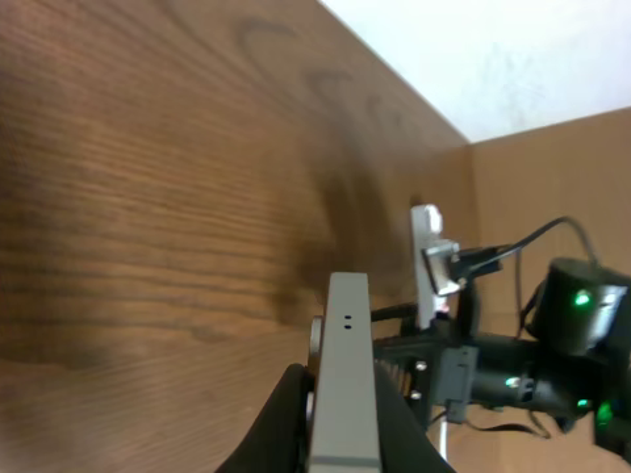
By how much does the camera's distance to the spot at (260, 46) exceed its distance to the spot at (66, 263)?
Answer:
15.7 cm
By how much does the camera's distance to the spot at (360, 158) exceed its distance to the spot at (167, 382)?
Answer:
25.8 cm
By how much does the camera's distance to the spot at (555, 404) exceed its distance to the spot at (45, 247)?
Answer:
8.8 cm
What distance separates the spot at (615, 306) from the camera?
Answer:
28.5 cm
